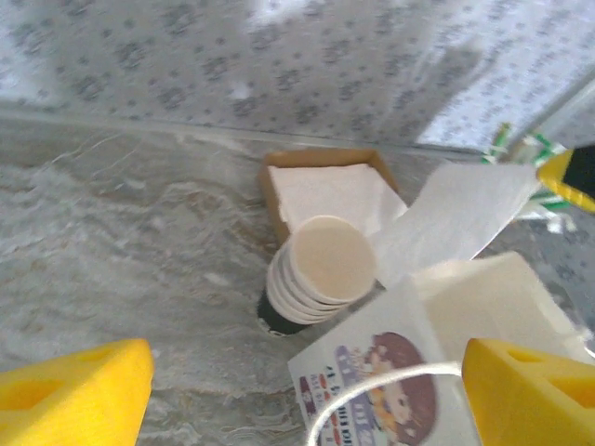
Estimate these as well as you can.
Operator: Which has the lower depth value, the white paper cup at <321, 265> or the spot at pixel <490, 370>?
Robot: spot at pixel <490, 370>
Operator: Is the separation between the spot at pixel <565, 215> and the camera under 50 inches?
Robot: Yes.
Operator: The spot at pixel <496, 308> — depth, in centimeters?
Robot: 30.3
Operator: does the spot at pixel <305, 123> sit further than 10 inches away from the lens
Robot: Yes.
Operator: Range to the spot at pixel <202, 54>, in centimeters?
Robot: 51.8
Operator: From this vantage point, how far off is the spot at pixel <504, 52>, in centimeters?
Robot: 63.5
